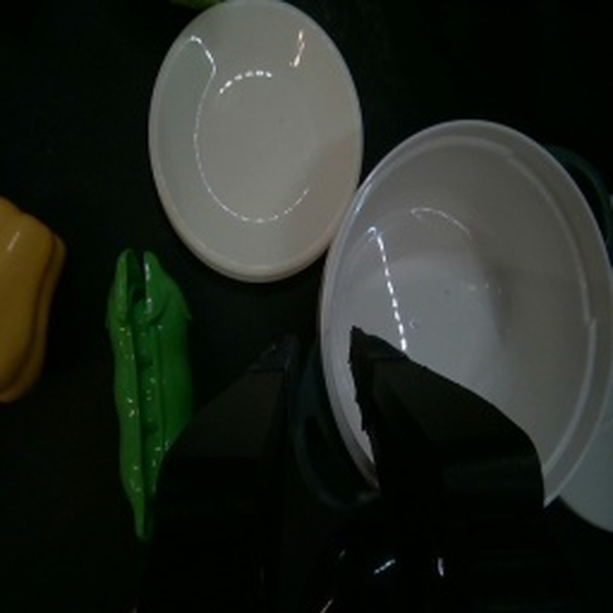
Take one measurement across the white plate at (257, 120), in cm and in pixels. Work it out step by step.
Actual size ≈ 9.6 cm
Edges: (149, 140), (360, 140)
Size in pixels = 360 − 149 = 211 px
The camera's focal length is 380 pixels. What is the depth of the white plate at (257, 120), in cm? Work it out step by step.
Depth = focal length × actual size ÷ size in pixels = 380 × 9.6 ÷ 211 = 17.3 cm
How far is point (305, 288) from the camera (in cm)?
18.1
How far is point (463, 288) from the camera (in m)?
0.18
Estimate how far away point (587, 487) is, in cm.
19.0
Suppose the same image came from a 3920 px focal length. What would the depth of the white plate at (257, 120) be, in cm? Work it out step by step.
Depth = focal length × actual size ÷ size in pixels = 3920 × 9.6 ÷ 211 = 178.4 cm
